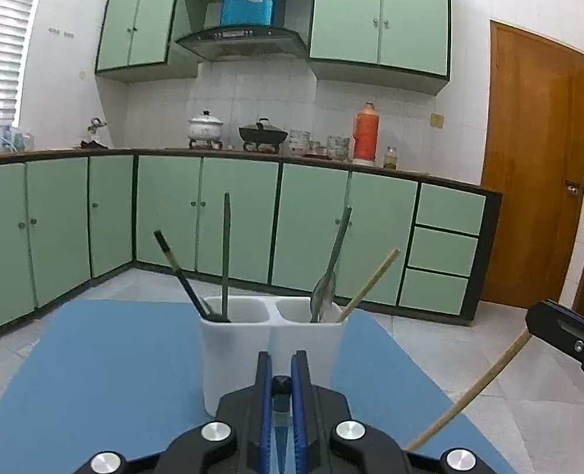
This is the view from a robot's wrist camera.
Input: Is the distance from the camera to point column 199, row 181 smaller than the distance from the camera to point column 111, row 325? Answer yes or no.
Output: No.
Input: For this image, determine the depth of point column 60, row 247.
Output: Approx. 1.52 m.
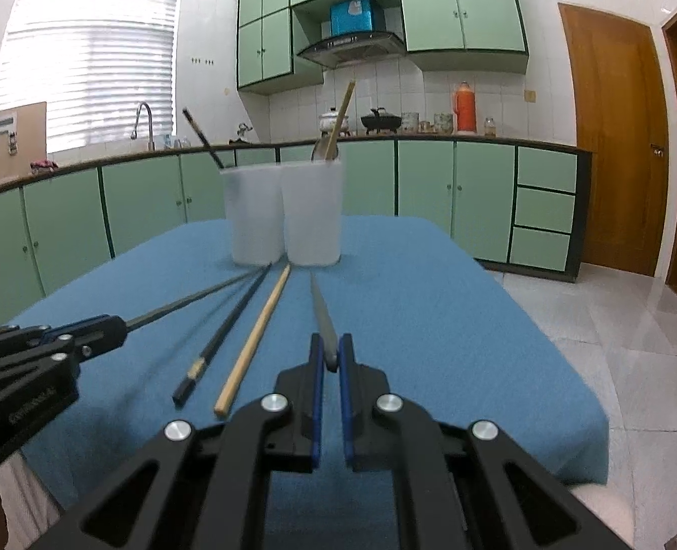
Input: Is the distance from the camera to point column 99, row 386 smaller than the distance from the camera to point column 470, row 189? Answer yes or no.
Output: Yes.
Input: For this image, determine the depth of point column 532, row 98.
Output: Approx. 1.61 m.
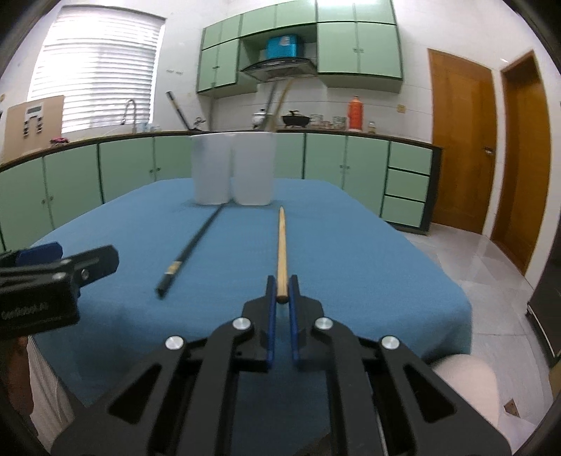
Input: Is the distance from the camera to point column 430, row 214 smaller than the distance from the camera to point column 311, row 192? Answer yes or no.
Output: No.
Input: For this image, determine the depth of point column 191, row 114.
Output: Approx. 2.22 m.
